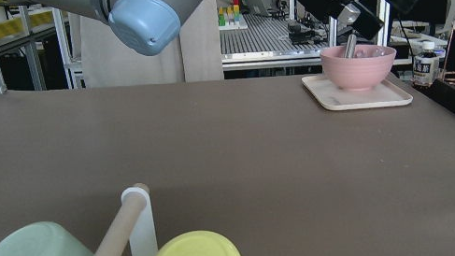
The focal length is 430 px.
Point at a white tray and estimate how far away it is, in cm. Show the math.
Location: (385, 94)
Edge pixels: (309, 91), (412, 98)
Span in pixels = sqrt((412 - 309)**2 + (98 - 91)**2) = 103 px
Real span ~ 25.4 cm
Depth = focal length * real span / span in pixels = 430 * 25.4 / 103 = 106.0 cm
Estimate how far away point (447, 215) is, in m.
0.58
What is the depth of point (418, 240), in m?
0.53
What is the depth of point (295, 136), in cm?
87.1
